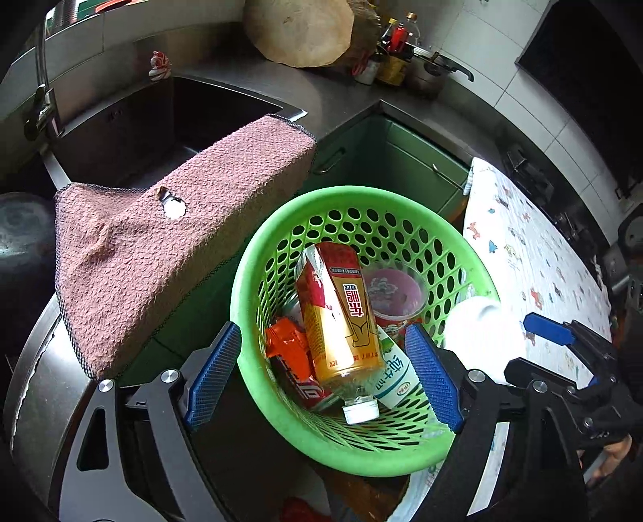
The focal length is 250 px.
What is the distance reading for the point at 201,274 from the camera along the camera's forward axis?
21.9cm

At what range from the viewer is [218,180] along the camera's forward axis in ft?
0.775

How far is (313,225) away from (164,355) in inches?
9.01

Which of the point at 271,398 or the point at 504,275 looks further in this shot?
the point at 504,275

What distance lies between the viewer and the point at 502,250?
12.19 inches

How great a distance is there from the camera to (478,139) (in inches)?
26.07

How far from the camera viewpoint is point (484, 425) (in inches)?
1.91

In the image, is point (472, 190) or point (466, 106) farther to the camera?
point (466, 106)

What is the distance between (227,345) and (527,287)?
0.401 m

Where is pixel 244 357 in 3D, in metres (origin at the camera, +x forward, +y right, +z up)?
(0.137, -0.049, -0.060)

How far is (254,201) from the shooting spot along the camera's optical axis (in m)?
0.247

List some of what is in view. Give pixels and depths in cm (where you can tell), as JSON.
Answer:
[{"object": "orange wrapper", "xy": [287, 349], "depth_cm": 21.9}, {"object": "clear cup", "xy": [396, 295]}, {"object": "bottle", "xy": [338, 317], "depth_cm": 21.2}, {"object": "carton", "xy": [392, 376], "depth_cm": 26.7}]

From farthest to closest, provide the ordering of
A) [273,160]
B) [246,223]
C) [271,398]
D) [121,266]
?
[273,160]
[246,223]
[121,266]
[271,398]

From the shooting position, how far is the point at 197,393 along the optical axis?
66 millimetres

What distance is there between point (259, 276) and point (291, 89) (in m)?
0.443

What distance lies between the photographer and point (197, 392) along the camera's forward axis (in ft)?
0.218

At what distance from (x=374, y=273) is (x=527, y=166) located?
0.807m

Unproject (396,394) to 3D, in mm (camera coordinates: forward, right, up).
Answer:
(266, 89, -167)
